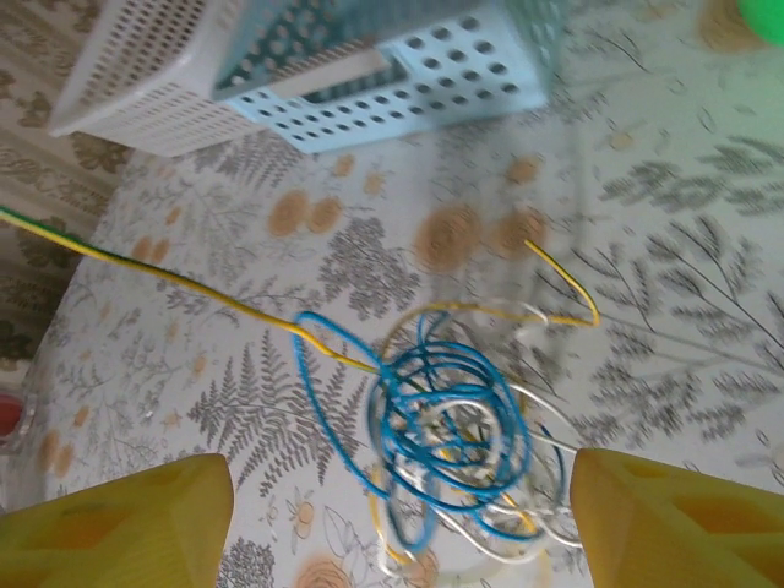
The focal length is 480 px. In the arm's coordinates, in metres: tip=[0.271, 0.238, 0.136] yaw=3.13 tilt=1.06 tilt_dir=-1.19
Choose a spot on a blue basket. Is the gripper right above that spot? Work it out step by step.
Blue basket: pixel (467, 60)
Spot straight below the gripper: (578, 509)
Gap right in the picture ≈ 0.002 m
Gap up in the picture ≈ 0.198 m
Picture right, in the arm's axes = (cos(yaw), sin(yaw)) = (cos(3.13), sin(3.13)) = (-1.000, 0.012)
Picture up, in the arm's axes = (-sin(yaw), cos(yaw)) = (-0.012, -1.000)
Move = gap right × picture right + gap up × picture up = 0.002 × (-1.000, 0.012) + 0.198 × (-0.012, -1.000) = (-0.004, -0.198) m
Target = tip + move = (0.271, 0.238) + (-0.004, -0.198) = (0.267, 0.040) m
Distance to move = √((-0.004)² + (-0.198)²) = 0.198 m
Lined up (within 0.02 m)? 0.198 ≥ 0.02, so no
